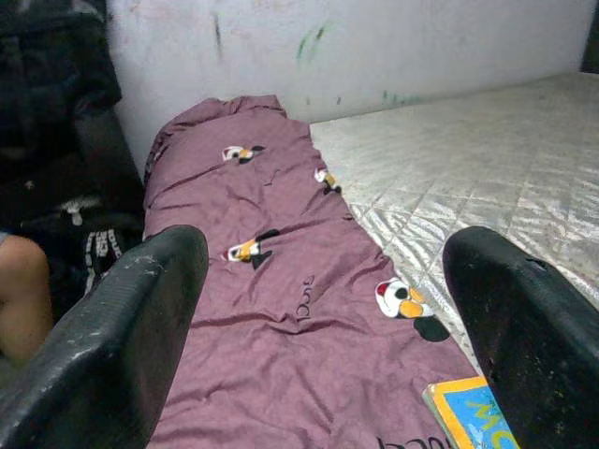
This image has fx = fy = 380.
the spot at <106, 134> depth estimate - 1076 mm
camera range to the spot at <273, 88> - 1303 mm
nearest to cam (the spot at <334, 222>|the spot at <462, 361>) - the spot at <462, 361>
